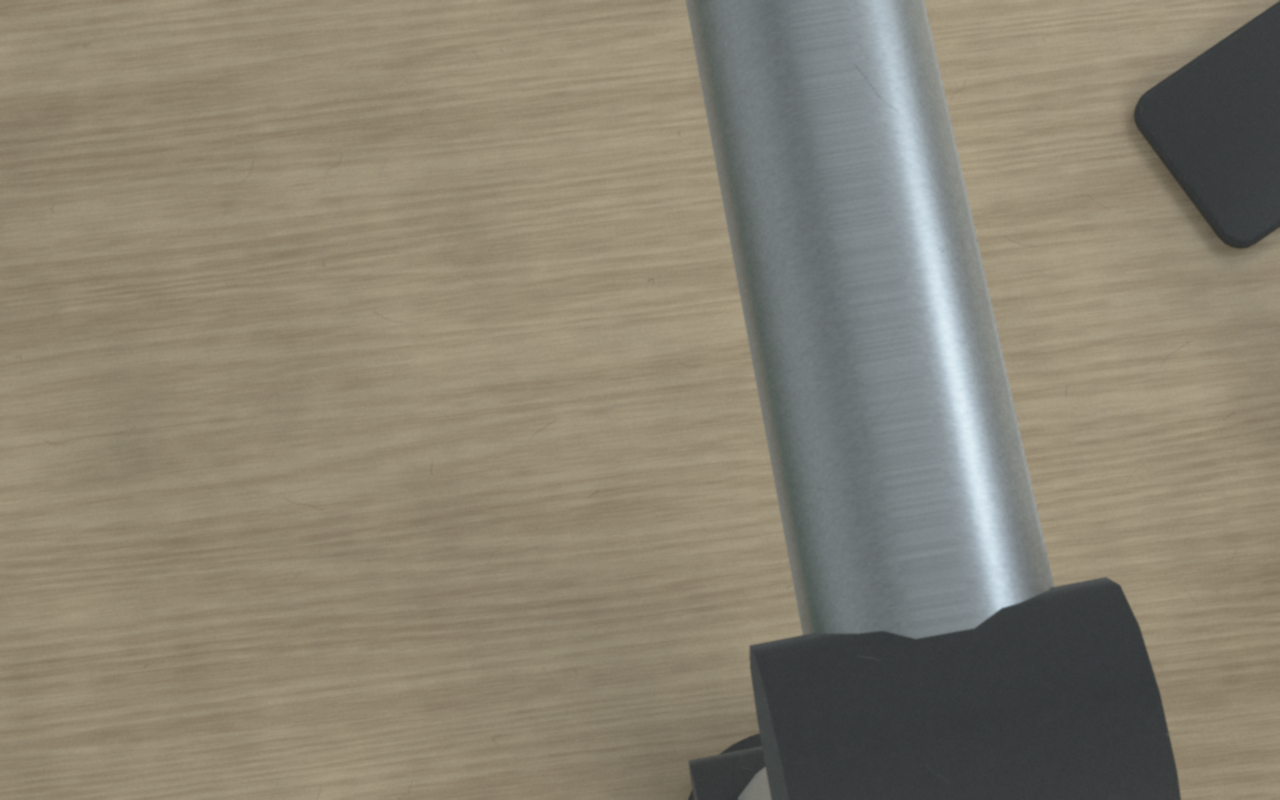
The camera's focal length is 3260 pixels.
farthest of the surface at (757, 64) and the surface at (1278, 171) ... surface at (1278, 171)
range offset the surface at (525, 4) behind the surface at (929, 79) (m) ... 0.6
true distance the surface at (687, 79) to the surface at (1272, 190) (m) ... 0.2
